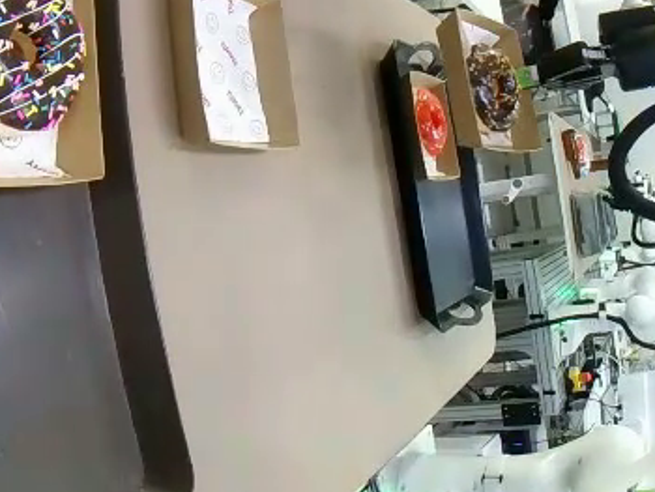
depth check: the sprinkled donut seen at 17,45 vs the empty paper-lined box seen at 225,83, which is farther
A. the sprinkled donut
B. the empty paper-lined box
B.
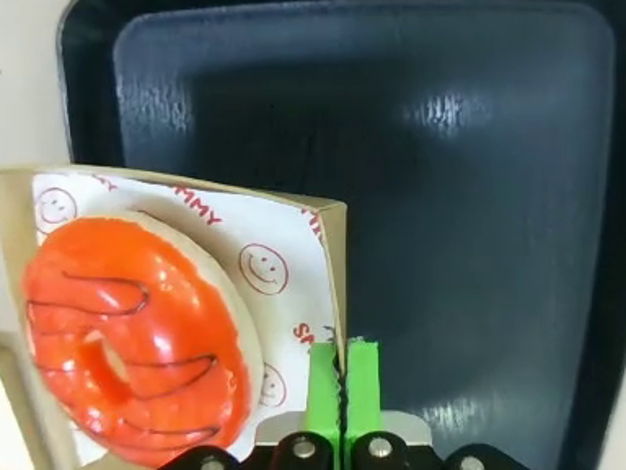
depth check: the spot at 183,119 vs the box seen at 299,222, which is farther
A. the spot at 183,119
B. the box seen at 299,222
A.
